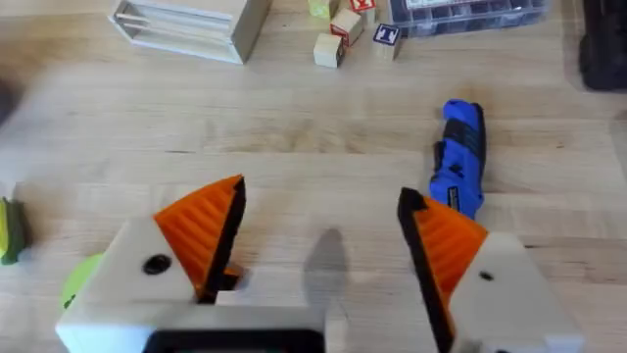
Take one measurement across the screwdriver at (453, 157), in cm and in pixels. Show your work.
Actual span ≈ 5.2 cm
Edges: (434, 154), (484, 162)
Span in pixels = √((484 - 434)² + (162 - 154)²) = 51 px
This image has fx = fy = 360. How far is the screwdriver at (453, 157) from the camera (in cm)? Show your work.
Distance from the camera = focal length × actual span / span in pixels = 360 × 5.2 / 51 = 36.7 cm
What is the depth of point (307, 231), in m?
0.409
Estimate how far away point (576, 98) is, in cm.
42.5
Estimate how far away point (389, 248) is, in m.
0.394
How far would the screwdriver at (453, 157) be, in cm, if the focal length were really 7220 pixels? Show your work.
Distance from the camera = focal length × actual span / span in pixels = 7220 × 5.2 / 51 = 736.2 cm
